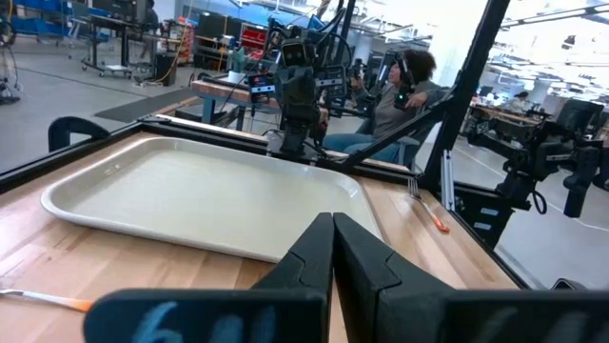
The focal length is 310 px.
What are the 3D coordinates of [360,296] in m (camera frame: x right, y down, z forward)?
(0.012, 0.029, 0.071)

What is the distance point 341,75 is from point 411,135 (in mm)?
395

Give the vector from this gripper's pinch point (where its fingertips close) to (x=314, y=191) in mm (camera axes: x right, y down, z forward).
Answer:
(6, 16, 511)

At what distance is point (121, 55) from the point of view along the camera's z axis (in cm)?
492.7

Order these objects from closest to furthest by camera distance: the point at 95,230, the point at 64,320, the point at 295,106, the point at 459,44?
1. the point at 64,320
2. the point at 95,230
3. the point at 295,106
4. the point at 459,44

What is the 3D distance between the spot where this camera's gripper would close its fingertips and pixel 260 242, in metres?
0.325

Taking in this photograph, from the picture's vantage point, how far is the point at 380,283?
61mm

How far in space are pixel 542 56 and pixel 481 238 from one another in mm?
4673

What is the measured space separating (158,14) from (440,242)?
547.9cm

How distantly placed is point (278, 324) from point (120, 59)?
6.140 meters

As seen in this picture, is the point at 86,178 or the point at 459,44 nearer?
the point at 86,178

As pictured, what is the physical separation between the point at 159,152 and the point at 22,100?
3.794 meters

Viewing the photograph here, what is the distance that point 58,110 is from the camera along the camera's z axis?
124.63 inches

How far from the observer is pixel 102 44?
4943 millimetres

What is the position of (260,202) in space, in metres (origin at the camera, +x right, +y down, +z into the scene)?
(-0.079, 0.049, 0.523)

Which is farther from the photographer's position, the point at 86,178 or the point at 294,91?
the point at 294,91

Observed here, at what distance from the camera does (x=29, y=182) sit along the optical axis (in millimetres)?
424

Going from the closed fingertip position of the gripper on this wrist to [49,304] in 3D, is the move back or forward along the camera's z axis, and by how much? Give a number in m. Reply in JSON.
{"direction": "forward", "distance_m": 0.155}

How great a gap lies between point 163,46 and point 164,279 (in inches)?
213.79

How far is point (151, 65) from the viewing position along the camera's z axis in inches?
193.50

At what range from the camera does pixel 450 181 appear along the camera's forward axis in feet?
2.390

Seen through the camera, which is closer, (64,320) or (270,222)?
(64,320)

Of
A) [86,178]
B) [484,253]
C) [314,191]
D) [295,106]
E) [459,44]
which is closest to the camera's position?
[86,178]

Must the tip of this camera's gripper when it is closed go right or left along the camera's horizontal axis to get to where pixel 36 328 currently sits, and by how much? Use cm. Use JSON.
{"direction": "left", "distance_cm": 22.5}

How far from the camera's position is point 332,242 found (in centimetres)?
8.0

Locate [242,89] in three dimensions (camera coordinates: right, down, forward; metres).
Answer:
(-0.386, -0.504, 1.842)

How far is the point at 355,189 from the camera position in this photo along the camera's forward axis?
0.642 m
